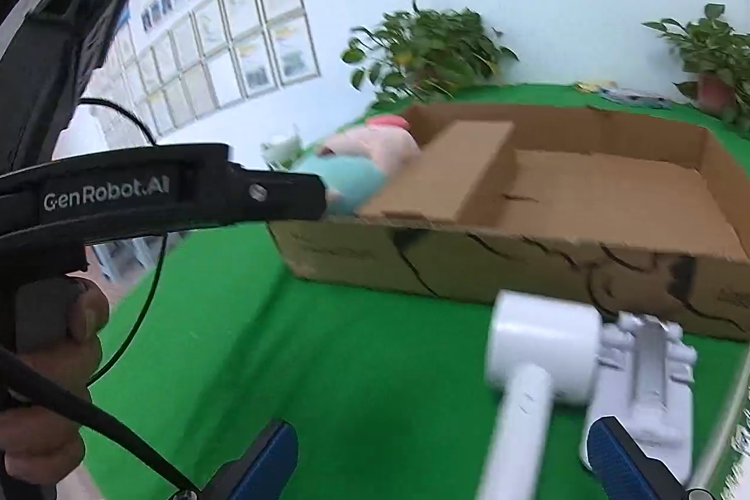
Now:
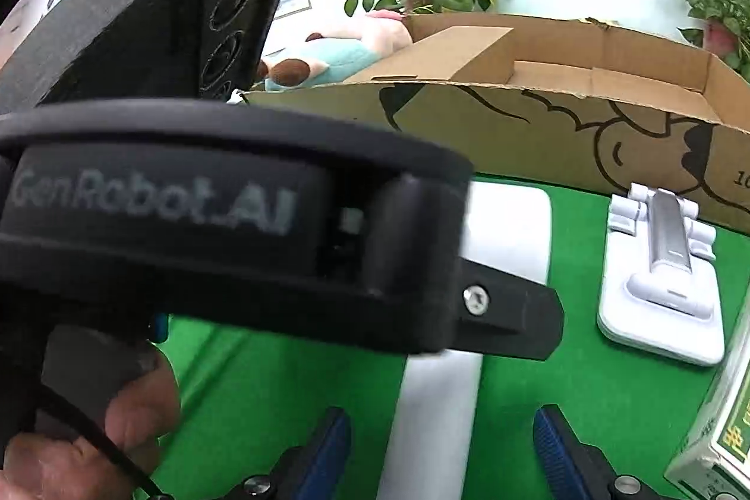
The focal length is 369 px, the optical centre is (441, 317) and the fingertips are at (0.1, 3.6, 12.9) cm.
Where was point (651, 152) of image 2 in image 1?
[639, 283]
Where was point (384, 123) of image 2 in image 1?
[396, 256]
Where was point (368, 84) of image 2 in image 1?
[380, 225]
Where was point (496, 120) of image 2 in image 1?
[499, 262]
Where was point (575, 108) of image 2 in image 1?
[570, 252]
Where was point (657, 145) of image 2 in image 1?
[644, 278]
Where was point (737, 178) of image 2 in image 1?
[720, 295]
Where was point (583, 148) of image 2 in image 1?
[578, 283]
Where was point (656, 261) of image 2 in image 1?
[634, 401]
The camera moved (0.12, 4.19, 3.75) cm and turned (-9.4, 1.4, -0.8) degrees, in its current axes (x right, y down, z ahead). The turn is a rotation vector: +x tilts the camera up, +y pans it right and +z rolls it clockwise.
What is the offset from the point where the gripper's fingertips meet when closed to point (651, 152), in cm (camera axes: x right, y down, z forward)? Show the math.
In image 1: (639, 283)
Lens distortion: too large to triangulate
Estimated depth ≈ 17.5 cm
Right of the camera ≈ 12.3 cm
Down from the camera ≈ -9.7 cm
From the fingertips = (right, down, depth) - fingertips = (12.3, -9.7, 17.5) - (0.1, 3.6, 12.9) = (12.2, -13.3, 4.6) cm
Between the fingers? no
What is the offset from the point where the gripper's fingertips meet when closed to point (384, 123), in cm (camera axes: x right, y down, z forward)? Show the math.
In image 1: (396, 256)
Lens distortion: too large to triangulate
Estimated depth ≈ 22.2 cm
Right of the camera ≈ -3.8 cm
Down from the camera ≈ -13.1 cm
From the fingertips = (right, down, depth) - fingertips = (-3.8, -13.1, 22.2) - (0.1, 3.6, 12.9) = (-3.9, -16.7, 9.3) cm
Between the fingers? no
